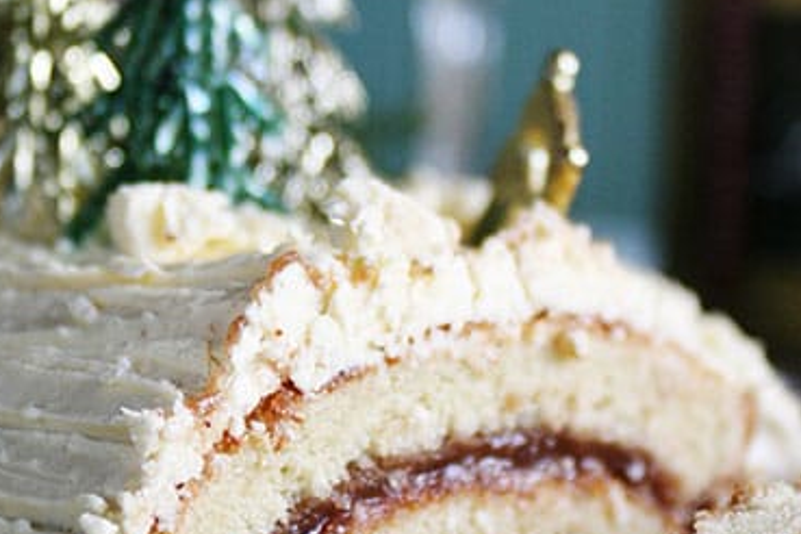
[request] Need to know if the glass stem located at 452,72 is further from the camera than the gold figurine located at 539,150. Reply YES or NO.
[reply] YES
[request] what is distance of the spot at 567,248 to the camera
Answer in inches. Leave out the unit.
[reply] 13.0
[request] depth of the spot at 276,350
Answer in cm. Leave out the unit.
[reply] 30.3
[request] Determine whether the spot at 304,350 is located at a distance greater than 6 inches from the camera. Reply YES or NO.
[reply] YES
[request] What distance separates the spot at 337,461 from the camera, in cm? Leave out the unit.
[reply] 31.4
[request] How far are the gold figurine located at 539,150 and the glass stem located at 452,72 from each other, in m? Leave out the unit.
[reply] 0.298
